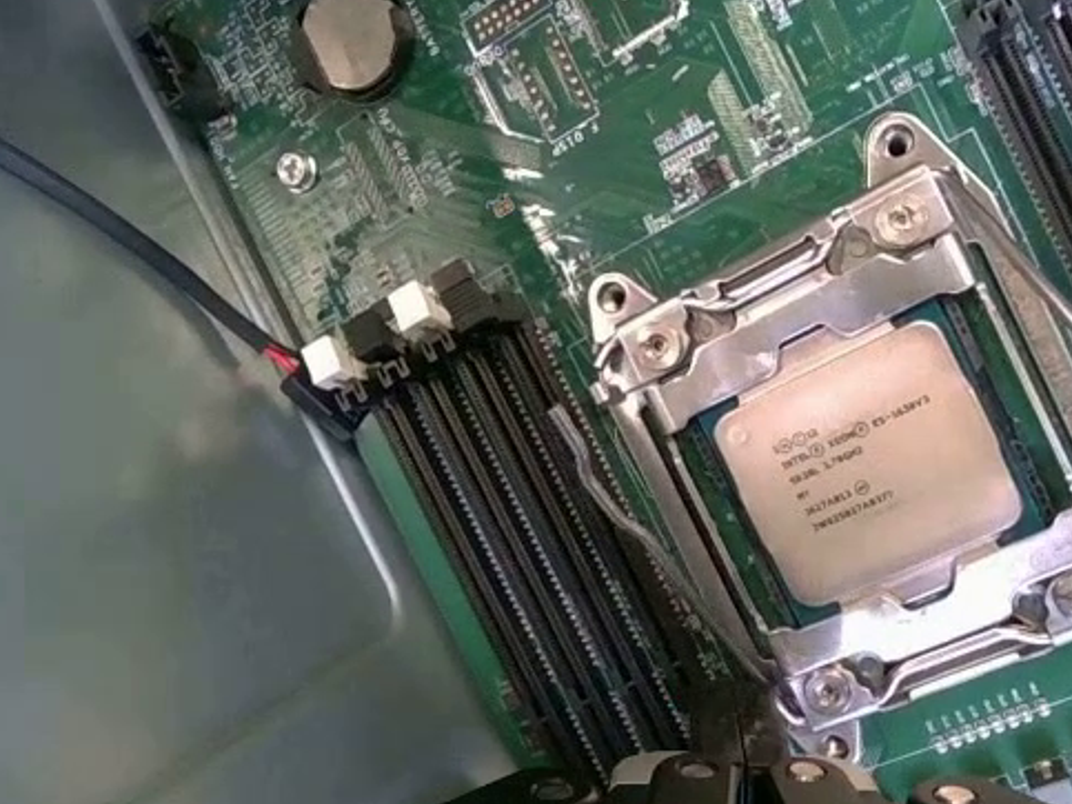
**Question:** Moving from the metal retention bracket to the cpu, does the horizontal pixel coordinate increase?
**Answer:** yes

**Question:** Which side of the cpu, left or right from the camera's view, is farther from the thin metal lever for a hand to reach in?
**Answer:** right

